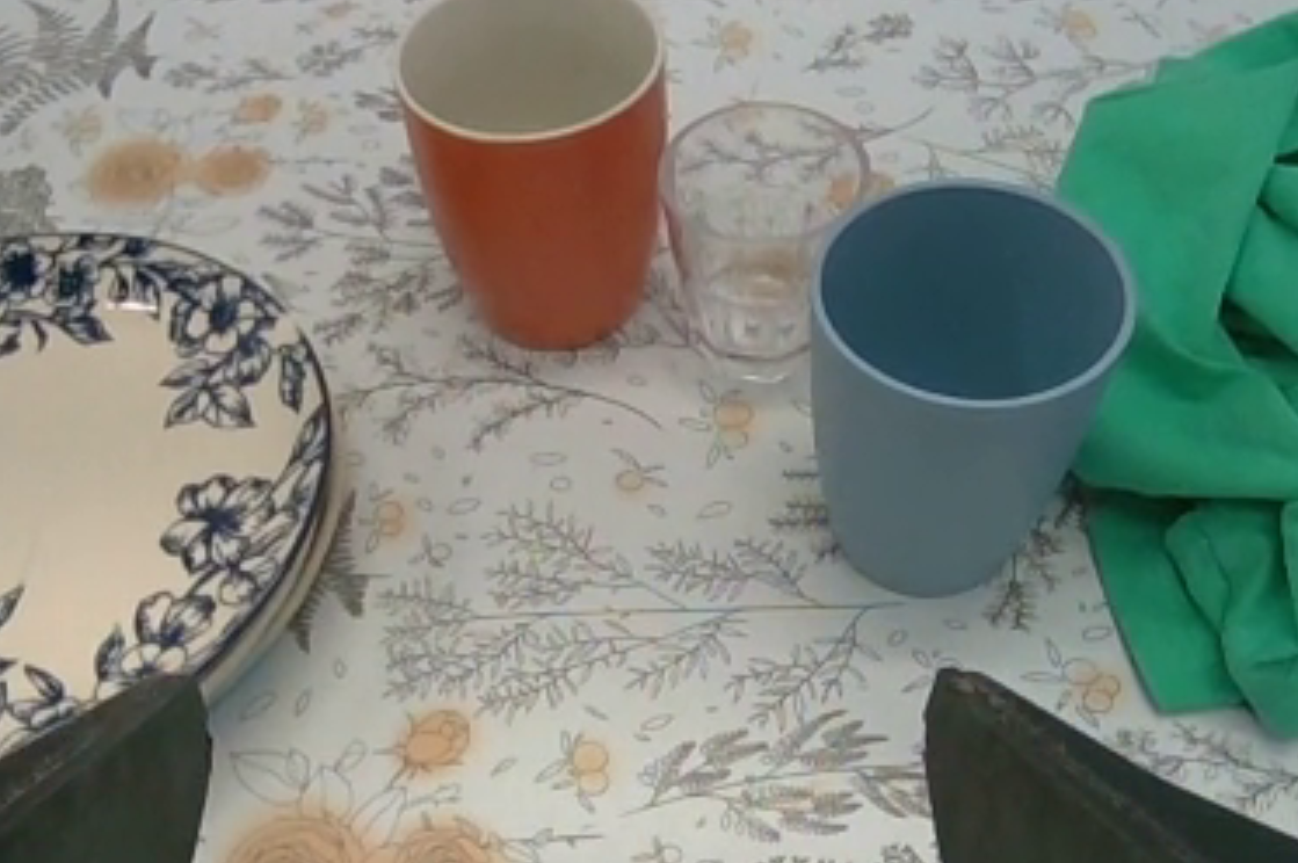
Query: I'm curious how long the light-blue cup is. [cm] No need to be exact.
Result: Around 11 cm.
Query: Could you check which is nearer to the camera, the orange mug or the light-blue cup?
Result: The light-blue cup.
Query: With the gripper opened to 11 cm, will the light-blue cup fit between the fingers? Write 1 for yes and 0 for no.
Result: 1
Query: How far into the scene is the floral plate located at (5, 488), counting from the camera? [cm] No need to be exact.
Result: Around 42 cm.
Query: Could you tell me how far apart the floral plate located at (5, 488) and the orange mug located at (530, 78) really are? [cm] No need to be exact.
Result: Around 21 cm.
